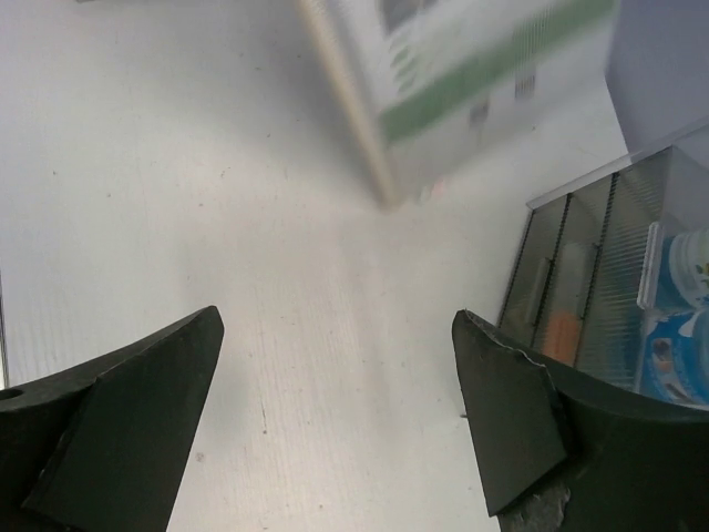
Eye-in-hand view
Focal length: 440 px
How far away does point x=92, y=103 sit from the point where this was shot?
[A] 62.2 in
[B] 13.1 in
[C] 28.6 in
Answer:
B
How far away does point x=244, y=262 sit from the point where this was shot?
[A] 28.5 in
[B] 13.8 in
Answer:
B
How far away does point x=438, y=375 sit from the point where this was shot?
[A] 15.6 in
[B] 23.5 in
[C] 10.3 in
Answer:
A
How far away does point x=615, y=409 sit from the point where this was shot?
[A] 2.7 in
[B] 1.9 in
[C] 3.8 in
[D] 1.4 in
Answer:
A
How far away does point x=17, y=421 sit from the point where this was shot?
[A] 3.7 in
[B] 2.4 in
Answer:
B
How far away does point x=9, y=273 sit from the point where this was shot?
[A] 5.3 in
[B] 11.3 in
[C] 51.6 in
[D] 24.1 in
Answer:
B
